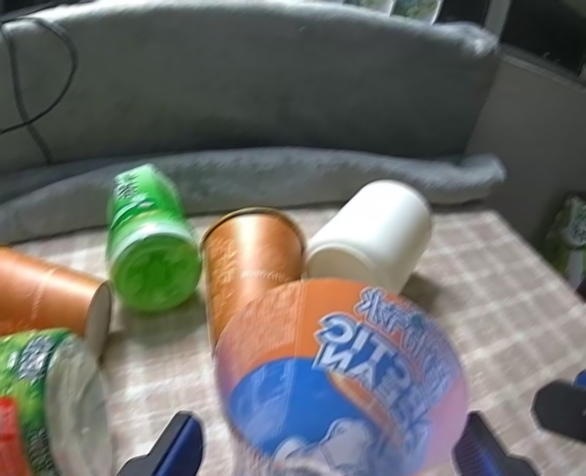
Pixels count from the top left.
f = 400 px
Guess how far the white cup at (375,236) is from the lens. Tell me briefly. 0.253 m from the camera.
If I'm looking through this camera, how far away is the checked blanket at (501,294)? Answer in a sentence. The depth is 0.326 m.
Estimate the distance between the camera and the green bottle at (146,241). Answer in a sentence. That's 0.237 m.
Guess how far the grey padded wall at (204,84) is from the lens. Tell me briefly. Looks like 0.350 m.
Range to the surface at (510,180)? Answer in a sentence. The camera is 0.553 m from the surface at (510,180).
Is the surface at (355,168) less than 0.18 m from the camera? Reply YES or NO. NO
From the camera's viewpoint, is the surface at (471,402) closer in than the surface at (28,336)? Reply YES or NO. NO
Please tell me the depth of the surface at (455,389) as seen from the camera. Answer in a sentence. Its depth is about 0.095 m.
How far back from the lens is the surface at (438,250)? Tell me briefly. About 0.369 m from the camera.
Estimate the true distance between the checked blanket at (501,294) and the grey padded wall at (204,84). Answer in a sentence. It's about 0.330 m.
